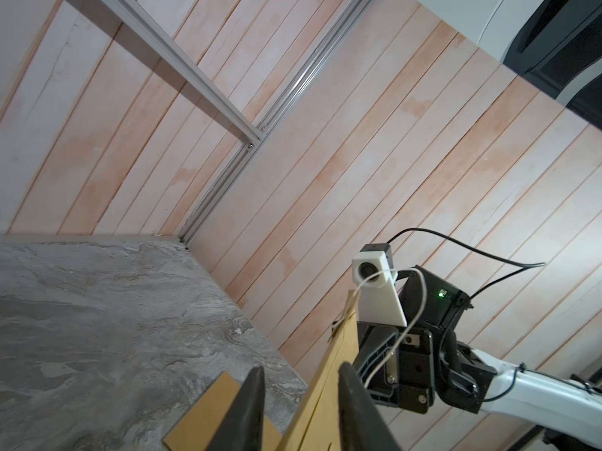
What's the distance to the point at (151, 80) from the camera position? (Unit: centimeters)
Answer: 45.8 cm
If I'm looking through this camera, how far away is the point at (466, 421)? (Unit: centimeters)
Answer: 64.6 cm
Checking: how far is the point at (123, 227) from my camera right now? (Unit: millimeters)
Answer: 609 mm
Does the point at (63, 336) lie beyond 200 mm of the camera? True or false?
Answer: True
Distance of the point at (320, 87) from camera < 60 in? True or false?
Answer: True
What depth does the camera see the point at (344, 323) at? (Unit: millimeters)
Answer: 160 mm
